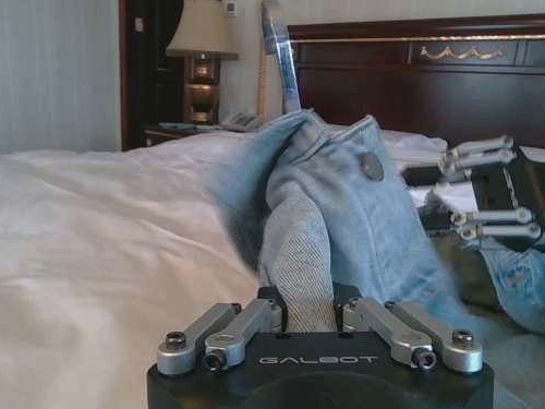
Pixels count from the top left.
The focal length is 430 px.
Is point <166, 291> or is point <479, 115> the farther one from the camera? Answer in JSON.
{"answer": "point <479, 115>"}

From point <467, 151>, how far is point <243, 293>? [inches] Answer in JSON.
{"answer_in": 11.3}

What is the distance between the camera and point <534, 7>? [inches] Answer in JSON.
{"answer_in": 65.8}

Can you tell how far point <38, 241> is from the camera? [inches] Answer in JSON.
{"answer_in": 23.1}

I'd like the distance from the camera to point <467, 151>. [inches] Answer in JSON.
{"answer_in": 13.6}

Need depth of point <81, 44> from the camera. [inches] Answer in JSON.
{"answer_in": 125.2}

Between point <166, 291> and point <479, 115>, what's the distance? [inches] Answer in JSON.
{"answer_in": 70.5}

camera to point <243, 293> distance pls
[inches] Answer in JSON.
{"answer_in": 19.7}

